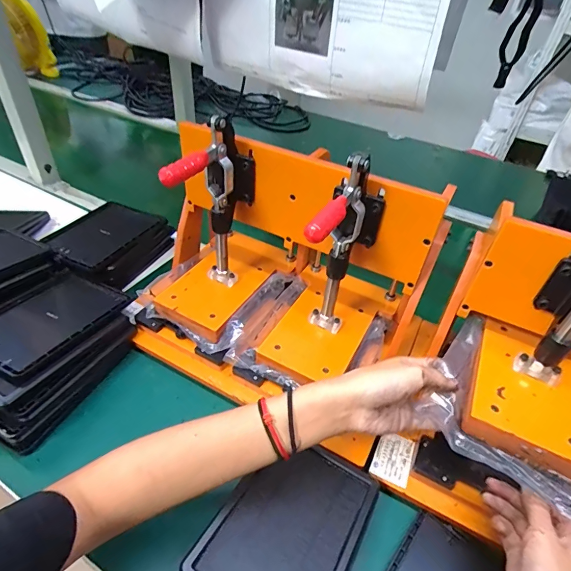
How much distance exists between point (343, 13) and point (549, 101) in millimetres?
2071

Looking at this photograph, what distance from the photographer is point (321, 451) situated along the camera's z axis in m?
0.406

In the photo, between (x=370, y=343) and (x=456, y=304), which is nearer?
(x=456, y=304)

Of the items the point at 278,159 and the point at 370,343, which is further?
the point at 370,343

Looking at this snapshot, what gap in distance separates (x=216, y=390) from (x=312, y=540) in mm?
196

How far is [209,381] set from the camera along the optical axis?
1.560 ft

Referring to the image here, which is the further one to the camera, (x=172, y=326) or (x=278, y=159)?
(x=172, y=326)

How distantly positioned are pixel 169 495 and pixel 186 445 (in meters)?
0.041

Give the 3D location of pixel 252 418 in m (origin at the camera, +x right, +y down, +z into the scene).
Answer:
(-0.028, 0.111, 0.323)

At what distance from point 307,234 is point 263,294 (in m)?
0.235

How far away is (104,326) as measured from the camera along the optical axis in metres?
0.478

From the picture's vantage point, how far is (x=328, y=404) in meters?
0.323

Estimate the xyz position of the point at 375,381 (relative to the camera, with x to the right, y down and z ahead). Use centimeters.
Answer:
(7.6, 8.1, 32.5)

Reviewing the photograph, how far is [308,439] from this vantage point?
32.6cm

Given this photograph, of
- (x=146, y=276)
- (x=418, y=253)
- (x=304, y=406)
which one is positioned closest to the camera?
(x=304, y=406)

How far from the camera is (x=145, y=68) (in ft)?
4.800

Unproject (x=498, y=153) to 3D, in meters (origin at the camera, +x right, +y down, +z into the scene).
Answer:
(1.199, -0.745, 2.173)

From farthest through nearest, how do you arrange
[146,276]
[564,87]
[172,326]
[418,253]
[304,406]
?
[564,87]
[146,276]
[172,326]
[418,253]
[304,406]

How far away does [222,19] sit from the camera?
469 millimetres

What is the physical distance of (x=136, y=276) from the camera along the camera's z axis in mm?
626

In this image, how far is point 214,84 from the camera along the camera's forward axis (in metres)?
1.359

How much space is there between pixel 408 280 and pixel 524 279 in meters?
0.111
